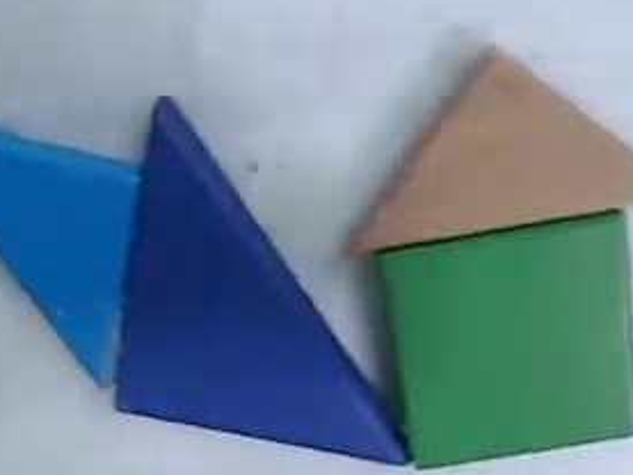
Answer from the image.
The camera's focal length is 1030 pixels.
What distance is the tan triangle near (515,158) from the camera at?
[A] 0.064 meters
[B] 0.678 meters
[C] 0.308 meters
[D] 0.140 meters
D

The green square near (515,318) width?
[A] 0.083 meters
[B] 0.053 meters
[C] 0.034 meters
C

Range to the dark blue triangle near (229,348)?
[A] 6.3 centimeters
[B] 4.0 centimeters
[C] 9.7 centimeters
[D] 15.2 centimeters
D

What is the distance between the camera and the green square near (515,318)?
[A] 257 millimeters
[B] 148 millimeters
B

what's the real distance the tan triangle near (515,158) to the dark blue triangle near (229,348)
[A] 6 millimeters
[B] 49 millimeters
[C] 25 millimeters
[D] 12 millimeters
B

